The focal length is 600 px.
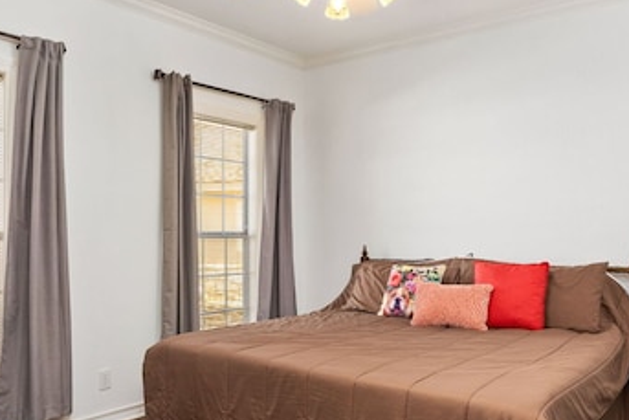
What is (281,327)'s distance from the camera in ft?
11.2

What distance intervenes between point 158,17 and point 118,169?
107 cm

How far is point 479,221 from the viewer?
417 cm

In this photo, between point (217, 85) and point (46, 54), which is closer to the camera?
point (46, 54)

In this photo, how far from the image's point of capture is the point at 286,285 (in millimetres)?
4720

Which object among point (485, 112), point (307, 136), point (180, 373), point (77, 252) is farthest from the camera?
point (307, 136)

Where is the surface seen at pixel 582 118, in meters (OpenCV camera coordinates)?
(1.69, -0.57, 3.79)

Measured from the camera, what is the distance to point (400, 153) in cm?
460

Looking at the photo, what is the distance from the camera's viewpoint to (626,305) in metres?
3.37

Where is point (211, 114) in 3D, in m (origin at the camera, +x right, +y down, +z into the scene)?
(-0.74, -0.68, 4.39)

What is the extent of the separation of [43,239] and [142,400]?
1290mm

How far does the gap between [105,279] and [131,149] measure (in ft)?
2.72

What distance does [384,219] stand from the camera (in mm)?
4669

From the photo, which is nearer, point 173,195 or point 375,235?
point 173,195

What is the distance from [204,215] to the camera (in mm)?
4408

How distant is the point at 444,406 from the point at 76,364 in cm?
235

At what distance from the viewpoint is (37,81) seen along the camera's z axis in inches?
130

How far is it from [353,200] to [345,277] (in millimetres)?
629

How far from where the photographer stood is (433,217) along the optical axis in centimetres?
440

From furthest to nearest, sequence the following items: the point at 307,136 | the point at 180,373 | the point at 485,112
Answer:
the point at 307,136 → the point at 485,112 → the point at 180,373

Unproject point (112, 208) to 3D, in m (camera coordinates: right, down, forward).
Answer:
(-1.24, -0.01, 3.72)

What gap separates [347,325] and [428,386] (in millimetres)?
1351

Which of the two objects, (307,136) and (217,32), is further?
(307,136)
